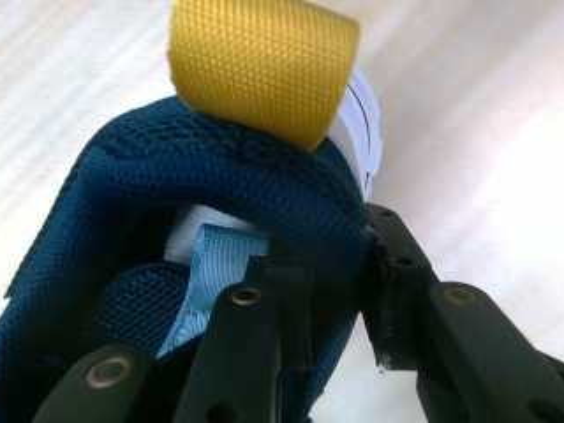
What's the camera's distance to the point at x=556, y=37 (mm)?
157 millimeters, roughly.
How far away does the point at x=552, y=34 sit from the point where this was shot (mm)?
Its depth is about 157 millimeters.
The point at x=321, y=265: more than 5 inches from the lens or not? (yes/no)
no
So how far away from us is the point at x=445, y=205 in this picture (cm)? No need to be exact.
Estimated at 17 centimeters.
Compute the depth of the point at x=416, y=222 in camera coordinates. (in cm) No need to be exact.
Its depth is about 17 centimeters.
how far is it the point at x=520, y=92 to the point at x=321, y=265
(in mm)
The distance is about 138 millimeters.
